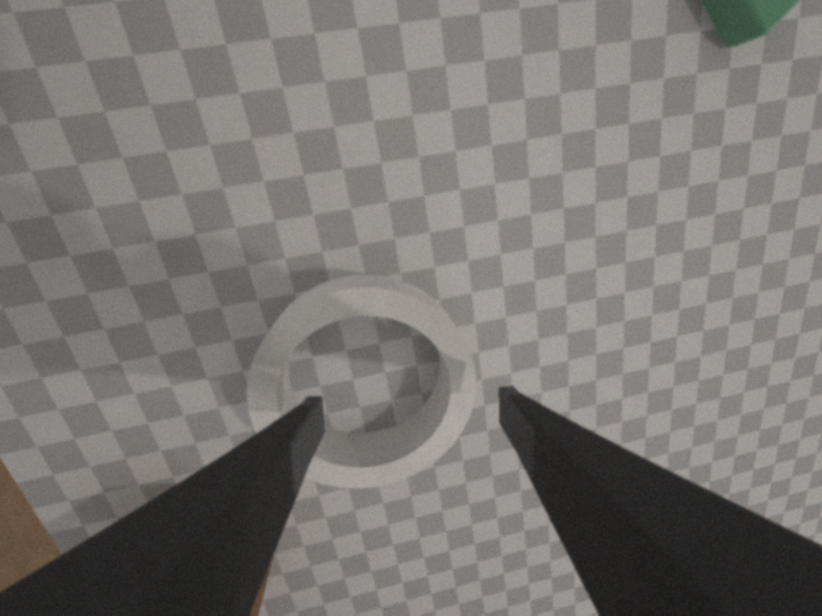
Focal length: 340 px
Question: Using the camera on the wrist, should the hand be nudged up or down to point right at the roll of tape seen at (390, 445)? Answer in JSON.
Answer: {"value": "down"}

Question: Is the gap between the fingertips and the surface at (768, 283) smaller than 9 centimetres? Answer in JSON.
Answer: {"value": false}

Question: The roll of tape seen at (390, 445), relative to the gripper: left side or right side? Answer in JSON.
Answer: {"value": "left"}

Question: How far apart are the fingertips and the surface at (807, 238)? (in centimetres) Answer in JSON.
Answer: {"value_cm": 23.8}

Question: From the wrist camera, does the surface at (112, 387) show up left or right of the gripper? Answer in JSON.
Answer: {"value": "left"}

Question: Along the gripper's pointing direction, would the roll of tape seen at (390, 445) lie beyond a 7 centimetres advance? Answer in JSON.
Answer: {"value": false}

